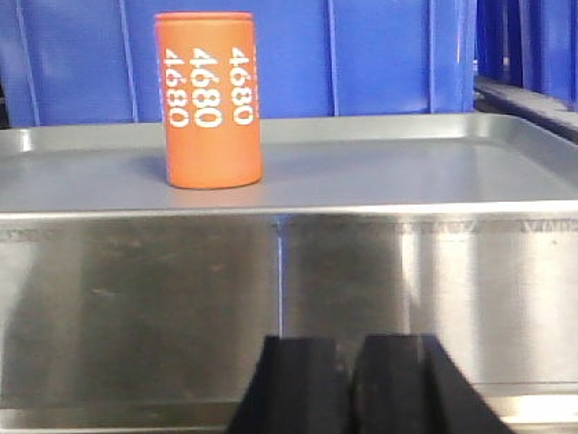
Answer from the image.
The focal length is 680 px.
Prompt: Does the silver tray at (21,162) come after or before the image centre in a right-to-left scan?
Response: after

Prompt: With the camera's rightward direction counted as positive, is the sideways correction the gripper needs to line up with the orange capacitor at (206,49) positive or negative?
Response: negative

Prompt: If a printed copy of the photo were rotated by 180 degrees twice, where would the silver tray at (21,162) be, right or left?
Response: left

